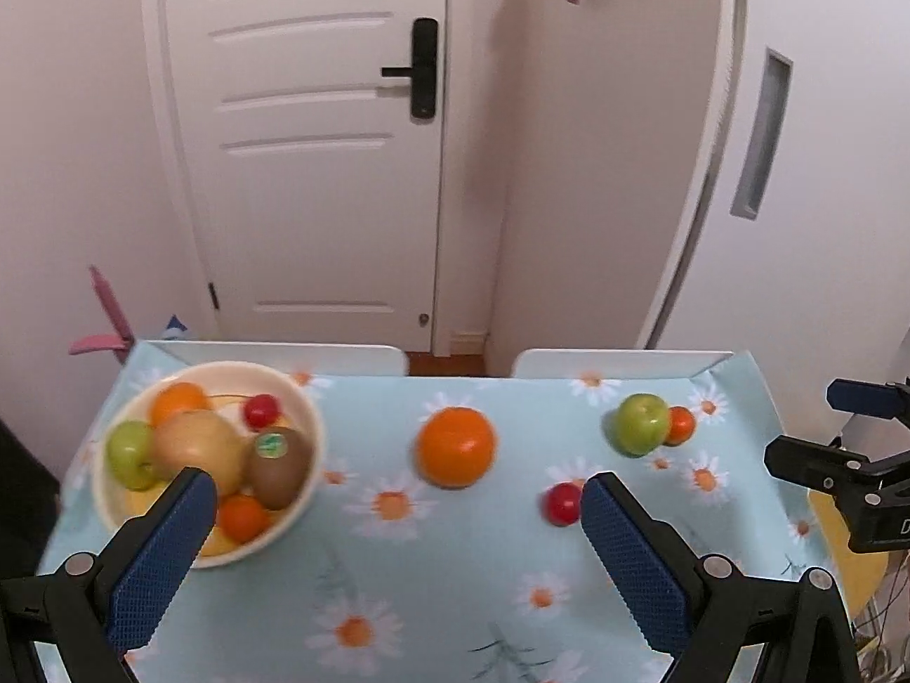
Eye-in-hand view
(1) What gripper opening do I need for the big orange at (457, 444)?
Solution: About 5.8 cm.
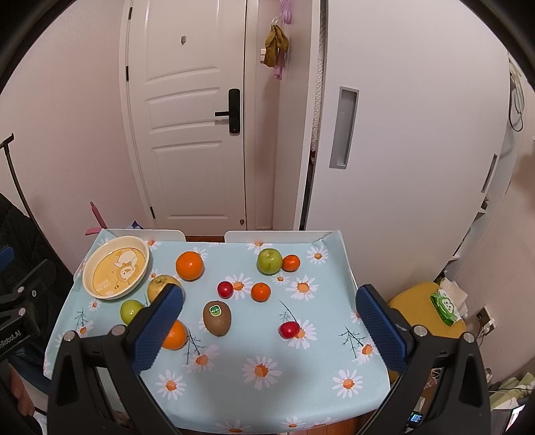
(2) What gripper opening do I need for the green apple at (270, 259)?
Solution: About 5.1 cm.
